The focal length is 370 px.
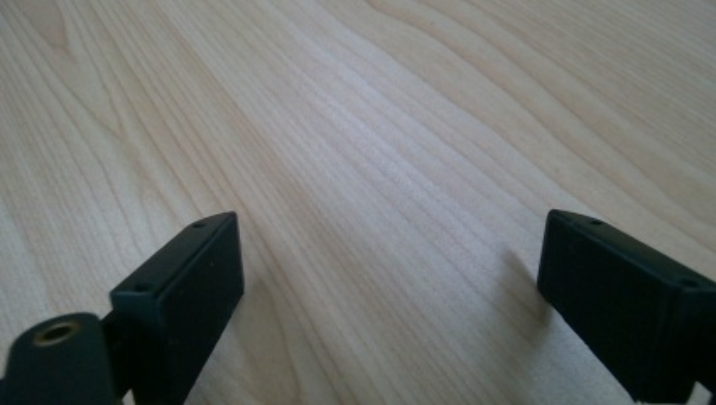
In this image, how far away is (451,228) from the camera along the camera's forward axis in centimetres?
11.1

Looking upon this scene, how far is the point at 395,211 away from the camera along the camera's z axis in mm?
113

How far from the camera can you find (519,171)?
11.9cm

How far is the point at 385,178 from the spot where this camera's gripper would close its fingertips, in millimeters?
15

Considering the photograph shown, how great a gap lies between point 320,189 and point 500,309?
2.48 inches

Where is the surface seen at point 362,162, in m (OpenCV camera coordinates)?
(0.002, -0.013, 0.120)

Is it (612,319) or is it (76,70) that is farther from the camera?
(76,70)

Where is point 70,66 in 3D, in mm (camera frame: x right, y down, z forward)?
(-107, -51, 136)

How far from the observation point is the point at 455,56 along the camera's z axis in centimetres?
14.0

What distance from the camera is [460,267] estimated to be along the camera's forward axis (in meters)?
0.106

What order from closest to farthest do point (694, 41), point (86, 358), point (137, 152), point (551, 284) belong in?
1. point (86, 358)
2. point (551, 284)
3. point (137, 152)
4. point (694, 41)

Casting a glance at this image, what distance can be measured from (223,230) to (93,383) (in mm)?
37

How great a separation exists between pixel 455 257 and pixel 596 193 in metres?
0.052

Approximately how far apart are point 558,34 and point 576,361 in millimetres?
122

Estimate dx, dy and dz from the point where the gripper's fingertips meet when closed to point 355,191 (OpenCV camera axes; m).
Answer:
(-0.009, -0.010, 0.004)

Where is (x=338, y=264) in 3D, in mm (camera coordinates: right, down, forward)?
(-5, 18, 106)

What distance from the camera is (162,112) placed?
0.419 feet

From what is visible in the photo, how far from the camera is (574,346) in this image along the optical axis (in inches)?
3.81

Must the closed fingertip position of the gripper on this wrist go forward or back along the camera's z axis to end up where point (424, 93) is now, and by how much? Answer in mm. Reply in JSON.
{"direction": "forward", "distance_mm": 20}

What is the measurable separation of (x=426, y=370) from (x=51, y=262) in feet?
0.361

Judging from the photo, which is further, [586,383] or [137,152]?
[137,152]

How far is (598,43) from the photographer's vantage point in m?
0.143

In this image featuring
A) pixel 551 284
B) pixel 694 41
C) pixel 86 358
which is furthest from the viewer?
pixel 694 41

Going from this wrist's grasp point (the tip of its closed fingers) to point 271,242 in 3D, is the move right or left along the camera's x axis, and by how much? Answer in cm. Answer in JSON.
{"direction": "left", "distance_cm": 3.4}

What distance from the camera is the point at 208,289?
0.071 metres

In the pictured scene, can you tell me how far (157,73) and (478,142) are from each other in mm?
119

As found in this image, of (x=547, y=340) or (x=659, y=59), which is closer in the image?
(x=547, y=340)
